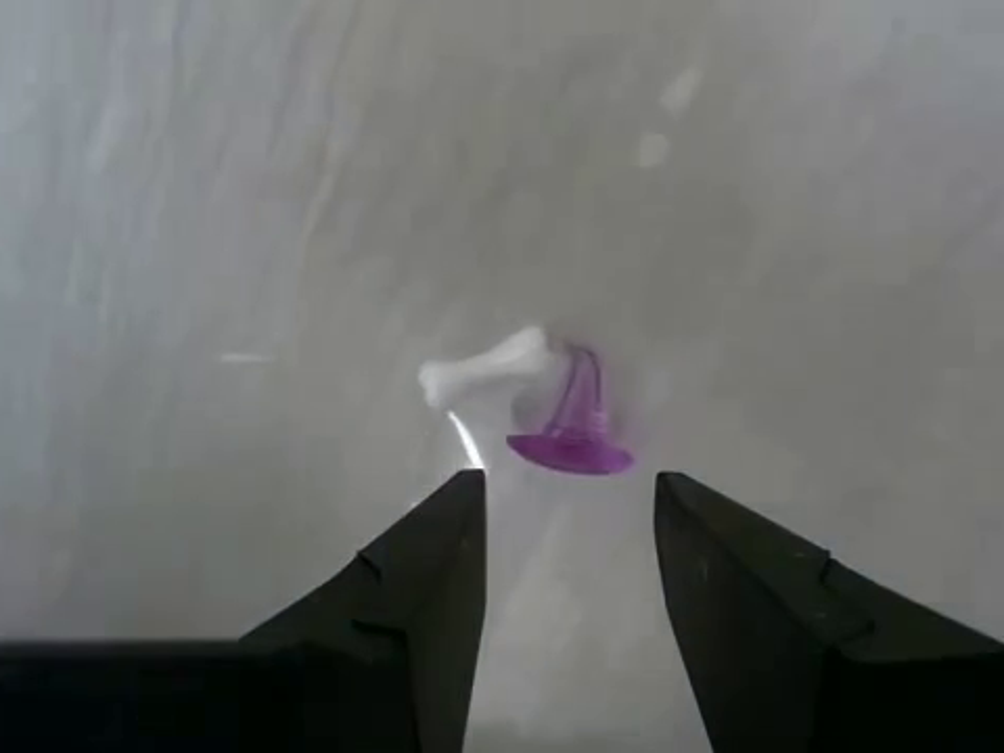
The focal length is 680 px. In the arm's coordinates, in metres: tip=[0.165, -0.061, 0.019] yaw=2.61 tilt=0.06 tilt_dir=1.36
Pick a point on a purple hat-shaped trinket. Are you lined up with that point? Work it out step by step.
Purple hat-shaped trinket: pixel (567, 427)
Spot straight below the gripper: (563, 434)
Gap right in the picture ≈ 0.001 m
Gap up in the picture ≈ 0.001 m
Picture right, in the arm's axes = (cos(yaw), sin(yaw)) = (cos(2.61), sin(2.61)) = (-0.862, 0.507)
Picture up, in the arm's axes = (-sin(yaw), cos(yaw)) = (-0.507, -0.862)
Move = gap right × picture right + gap up × picture up = 0.001 × (-0.862, 0.507) + 0.001 × (-0.507, -0.862) = (-0.001, 0.000) m
New position = tip + move = (0.165, -0.061) + (-0.001, 0.000) = (0.164, -0.061) m
Distance to move = √((-0.001)² + 0.000²) = 0.001 m
Lined up (within 0.02 m)? 0.001 < 0.02, so yes
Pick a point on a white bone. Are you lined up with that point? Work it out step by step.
White bone: pixel (480, 375)
Spot straight below the gripper: (563, 434)
Gap right in the picture ≈ -0.016 m
Gap up in the picture ≈ 0.011 m
Picture right, in the arm's axes = (cos(yaw), sin(yaw)) = (cos(2.61), sin(2.61)) = (-0.862, 0.507)
Picture up, in the arm's axes = (-sin(yaw), cos(yaw)) = (-0.507, -0.862)
Move = gap right × picture right + gap up × picture up = -0.016 × (-0.862, 0.507) + 0.011 × (-0.507, -0.862) = (0.008, -0.018) m
New position = tip + move = (0.165, -0.061) + (0.008, -0.018) = (0.173, -0.079) m
Distance to move = √(0.008² + (-0.018)²) = 0.01970 m
Lined up (within 0.02 m)? 0.01970 < 0.02, so yes
